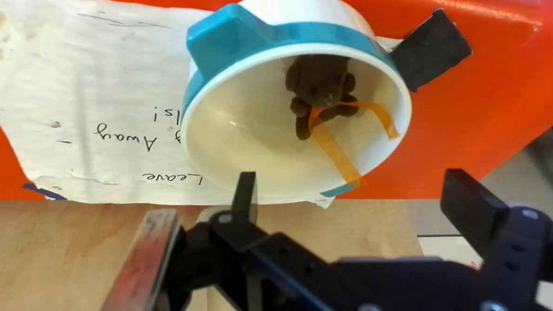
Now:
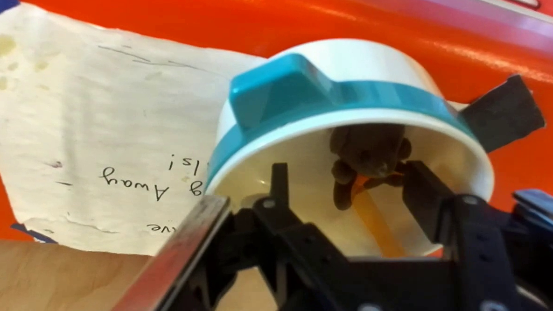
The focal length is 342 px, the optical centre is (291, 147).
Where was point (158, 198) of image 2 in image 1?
[149, 149]
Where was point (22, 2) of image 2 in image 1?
out of view
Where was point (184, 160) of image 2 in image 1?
[166, 111]
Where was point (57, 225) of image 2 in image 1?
[63, 181]
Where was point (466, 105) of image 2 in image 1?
[400, 40]
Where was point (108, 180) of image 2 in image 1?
[103, 136]
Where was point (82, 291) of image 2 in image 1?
[95, 241]
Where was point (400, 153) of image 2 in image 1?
[344, 86]
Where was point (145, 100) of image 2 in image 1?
[125, 59]
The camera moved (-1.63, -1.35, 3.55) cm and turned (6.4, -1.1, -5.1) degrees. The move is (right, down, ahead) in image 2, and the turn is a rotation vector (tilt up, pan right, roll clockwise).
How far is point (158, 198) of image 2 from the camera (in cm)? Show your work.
Match in image 1: (149, 149)
Lens distortion: small
Without the rotation = (149, 149) rotated by (-6.4, 1.1, 5.1) degrees = (155, 175)
Parallax in y = 175 − 198 = -23 px
Pixels from centre = 175 − 147 = 28 px
Depth = (focal length × move down − pixels from centre × move ahead) ÷ parallax = (342 × (-1.35) − 28 × 3.55) ÷ (-23) = (-461.7 − 99.4) ÷ (-23) = -561.1 ÷ (-23) = 24.4 cm
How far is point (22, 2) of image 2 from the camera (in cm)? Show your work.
Match in image 1: out of view, so can't triangulate
Depth by eye ≈ 14.1 cm
